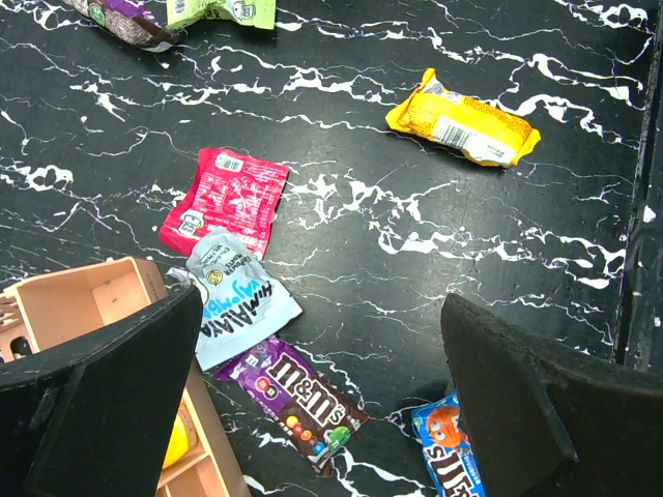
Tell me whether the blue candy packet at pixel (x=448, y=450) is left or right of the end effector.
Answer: Right
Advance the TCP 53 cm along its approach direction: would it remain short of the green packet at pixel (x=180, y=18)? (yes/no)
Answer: No
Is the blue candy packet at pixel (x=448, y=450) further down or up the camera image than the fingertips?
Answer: Down
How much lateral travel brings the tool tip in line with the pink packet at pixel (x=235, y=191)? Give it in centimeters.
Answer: 7.6 cm left
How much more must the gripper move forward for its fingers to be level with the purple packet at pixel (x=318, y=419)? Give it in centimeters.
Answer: 2.3 cm
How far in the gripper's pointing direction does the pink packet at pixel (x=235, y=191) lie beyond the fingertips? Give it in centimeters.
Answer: 18.6 cm
